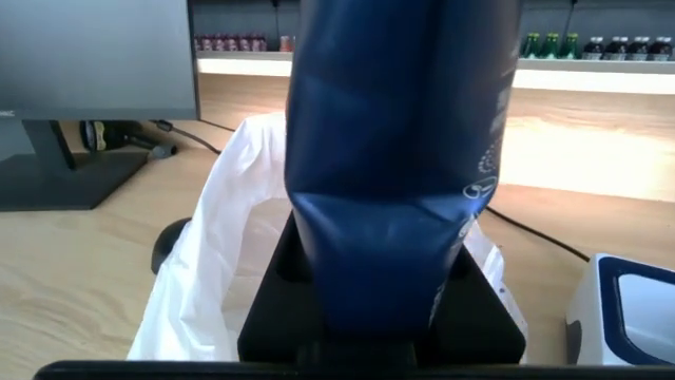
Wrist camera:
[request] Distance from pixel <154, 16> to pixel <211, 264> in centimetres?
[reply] 38.6 cm.
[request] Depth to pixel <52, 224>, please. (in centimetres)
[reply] 44.6 cm.
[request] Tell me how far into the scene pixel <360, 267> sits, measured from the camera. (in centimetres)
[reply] 5.8 cm.
